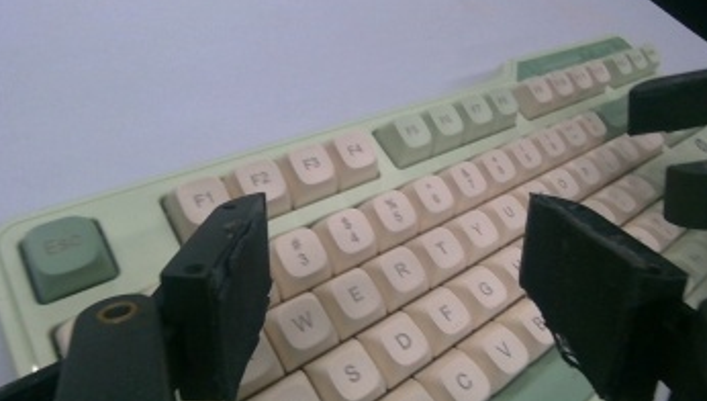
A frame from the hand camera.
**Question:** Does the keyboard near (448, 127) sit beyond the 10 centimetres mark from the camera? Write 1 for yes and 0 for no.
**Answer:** 1

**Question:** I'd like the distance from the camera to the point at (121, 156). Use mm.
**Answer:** 179 millimetres.

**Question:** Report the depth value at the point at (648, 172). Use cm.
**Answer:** 21.7 centimetres.

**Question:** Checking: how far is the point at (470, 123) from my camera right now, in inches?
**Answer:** 7.5 inches.

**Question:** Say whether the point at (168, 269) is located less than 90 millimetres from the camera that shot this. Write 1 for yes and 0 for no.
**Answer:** 1

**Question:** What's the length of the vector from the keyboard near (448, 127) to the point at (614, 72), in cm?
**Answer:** 14.1 centimetres.

